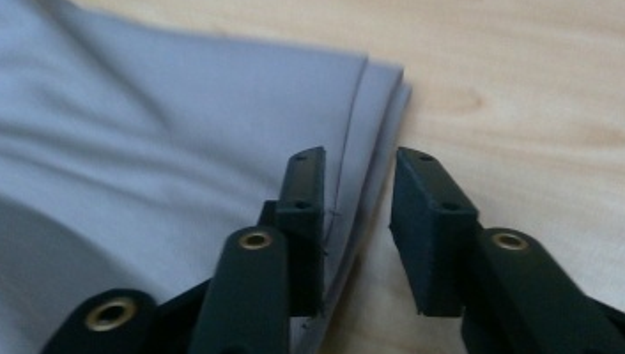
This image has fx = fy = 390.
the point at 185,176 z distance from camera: 5.7 inches
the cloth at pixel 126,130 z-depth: 6.7 inches
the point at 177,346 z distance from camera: 2.5 inches
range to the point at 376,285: 5.0 inches
